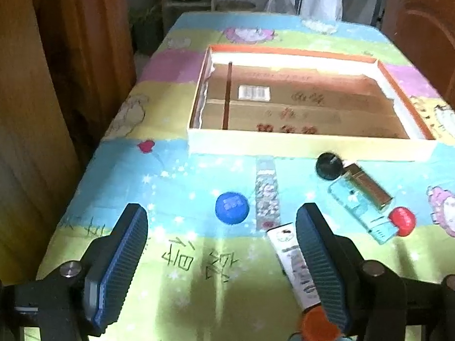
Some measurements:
Side to side, the width of the blue cap located at (x=230, y=204) is about 3.0 centimetres.
Between the blue cap located at (x=230, y=204) and the orange cap located at (x=318, y=331), the one that lies farther from the camera is the blue cap.
